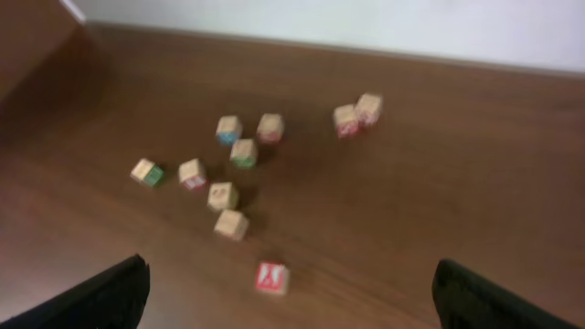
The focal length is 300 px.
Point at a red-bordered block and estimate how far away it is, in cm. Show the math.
Location: (271, 277)
Opposite edges: (256, 276), (288, 280)
Span in pixels = √((288 − 256)² + (280 − 276)²) = 32 px
True span ≈ 3.8 cm
Depth = focal length × true span / span in pixels = 300 × 3.8 / 32 = 35.6 cm
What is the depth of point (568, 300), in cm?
30.3
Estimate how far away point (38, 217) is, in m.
0.521
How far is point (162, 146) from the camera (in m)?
0.543
